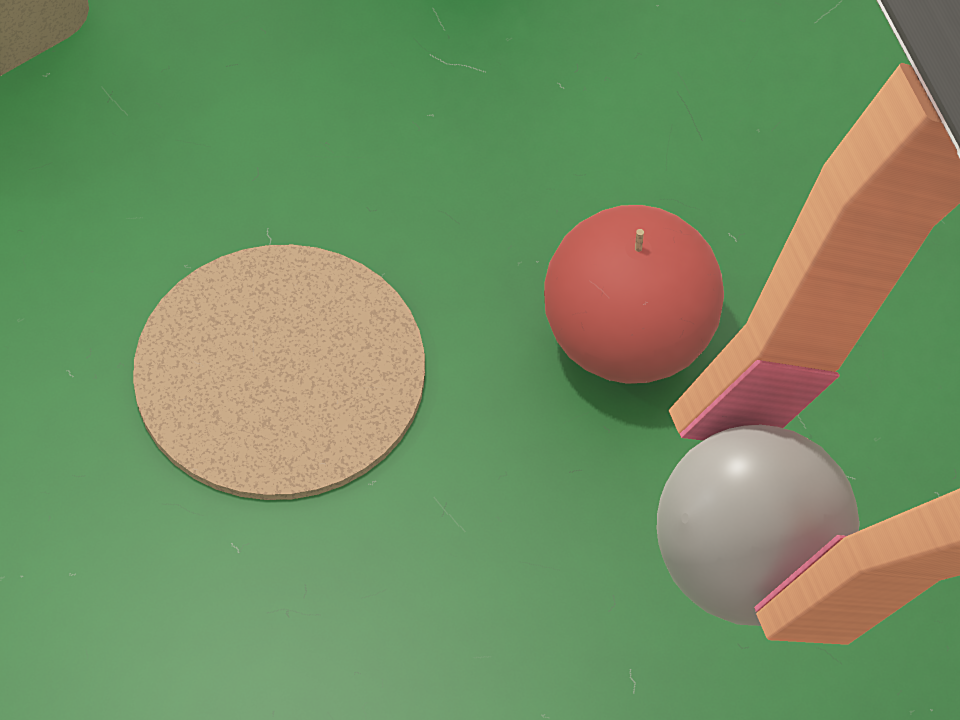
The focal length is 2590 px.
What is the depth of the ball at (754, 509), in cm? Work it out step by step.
Physical size ≈ 3.9 cm
Edge pixels: (677, 584), (820, 446)
Apparent size = √((820 − 677)² + (584 − 446)²) = 199 px
Distance = focal length × physical size ÷ apparent size = 2590 × 3.9 ÷ 199 = 50.8 cm
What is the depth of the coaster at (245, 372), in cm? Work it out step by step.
Physical size ≈ 10.2 cm
Edge pixels: (134, 372), (424, 372)
Apparent size = 424 − 134 = 290 px
Distance = focal length × physical size ÷ apparent size = 2590 × 10.2 ÷ 290 = 91.1 cm
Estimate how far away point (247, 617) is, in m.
0.865
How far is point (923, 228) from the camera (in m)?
0.500
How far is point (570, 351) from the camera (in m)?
0.889
